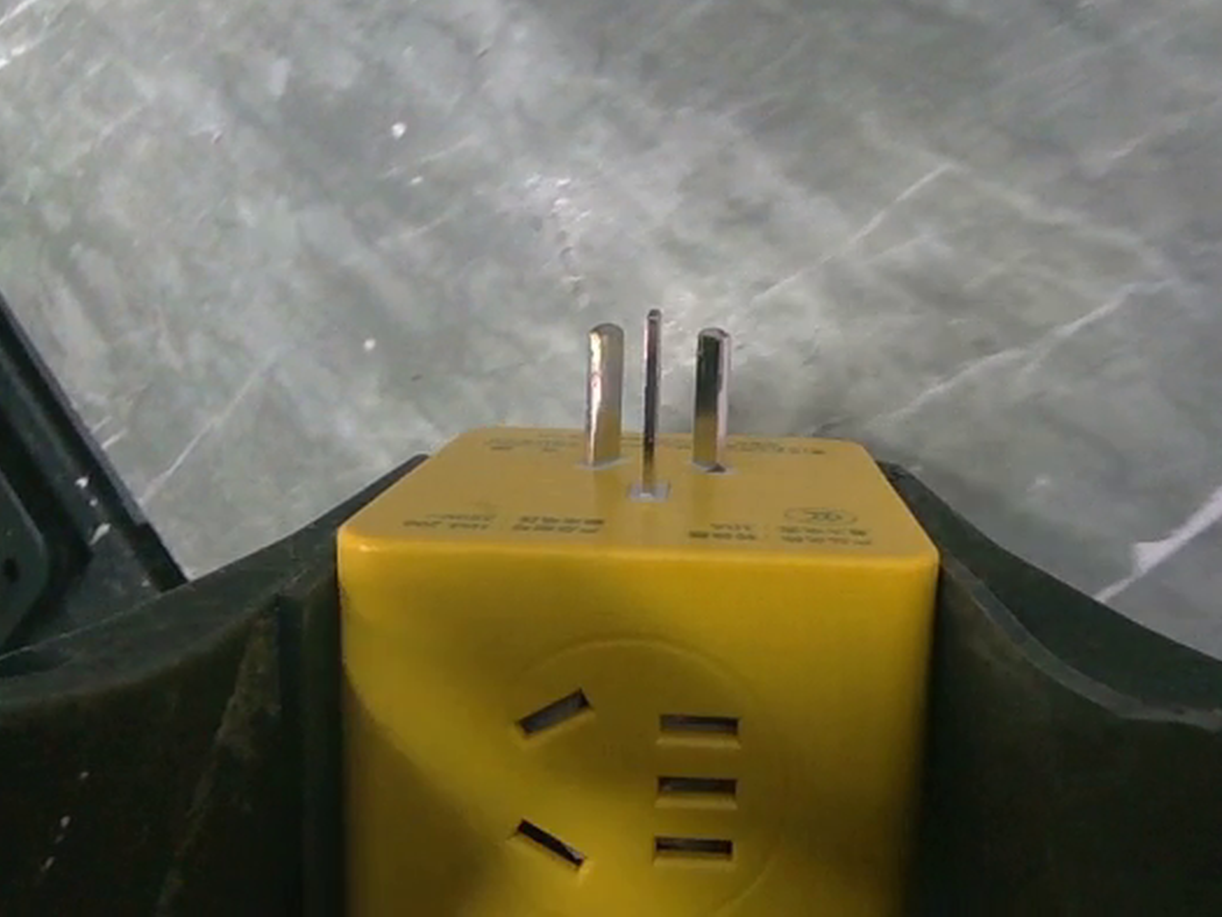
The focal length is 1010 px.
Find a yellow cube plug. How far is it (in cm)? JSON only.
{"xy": [629, 685], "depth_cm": 9.4}
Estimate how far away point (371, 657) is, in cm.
9.4
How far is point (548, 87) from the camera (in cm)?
18.9
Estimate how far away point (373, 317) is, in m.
0.210
